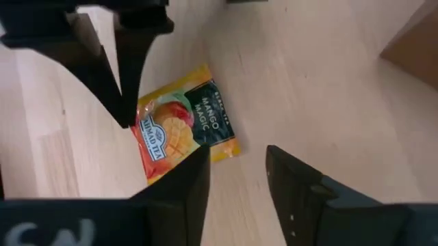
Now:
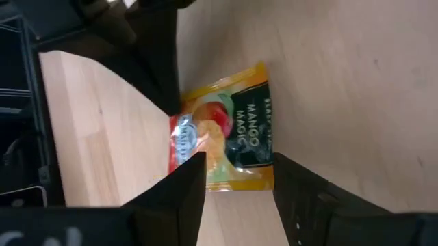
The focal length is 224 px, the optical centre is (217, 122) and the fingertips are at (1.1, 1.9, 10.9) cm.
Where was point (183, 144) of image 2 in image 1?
[153, 143]
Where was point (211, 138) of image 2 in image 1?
[178, 131]
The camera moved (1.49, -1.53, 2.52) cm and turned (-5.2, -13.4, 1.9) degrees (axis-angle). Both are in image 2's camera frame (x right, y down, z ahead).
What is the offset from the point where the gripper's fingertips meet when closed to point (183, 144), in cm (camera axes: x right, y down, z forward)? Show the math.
Same point in image 1: (153, 143)
Lens distortion: small
Without the rotation = (153, 143) rotated by (5.2, 13.4, -1.9) degrees = (208, 123)
Parallax in x = 208 − 183 = 25 px
Pixels from centre = 208 − 217 = -9 px
Depth = (focal length × move right − pixels from centre × move ahead) ÷ parallax = (224 × 1.49 − (-9) × 2.52) ÷ 25 = (333.76 − (-22.68)) ÷ 25 = 356.44 ÷ 25 = 14.3 cm
Right of the camera = (x − centre x) × depth ÷ focal length = (183 − 217) × 14.3 ÷ 224 = -2.2 cm
Down from the camera = (y − centre y) × depth ÷ focal length = (144 − 122) × 14.3 ÷ 224 = 1.4 cm
From the fingertips = (right, down, depth) − fingertips = (-2.2, 1.4, 14.3) − (1.1, 1.9, 10.9) = (-3.3, -0.5, 3.4) cm
Between the fingers? no
